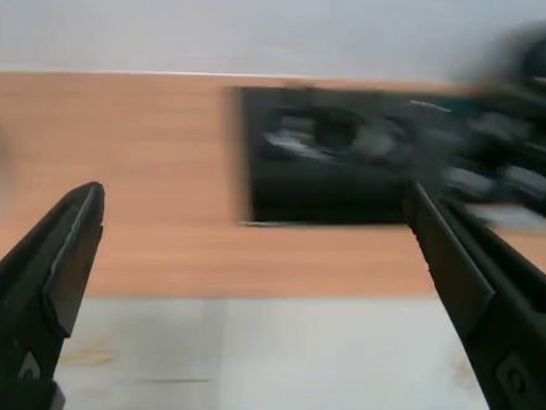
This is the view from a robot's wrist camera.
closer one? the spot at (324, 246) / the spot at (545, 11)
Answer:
The spot at (324, 246)
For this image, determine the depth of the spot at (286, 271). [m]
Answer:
About 0.447 metres
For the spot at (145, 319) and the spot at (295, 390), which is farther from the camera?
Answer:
The spot at (295, 390)
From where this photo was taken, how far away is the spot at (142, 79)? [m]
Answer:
About 0.808 metres
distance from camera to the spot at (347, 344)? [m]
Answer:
About 0.505 metres
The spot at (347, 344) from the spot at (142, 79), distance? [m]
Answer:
About 0.641 metres
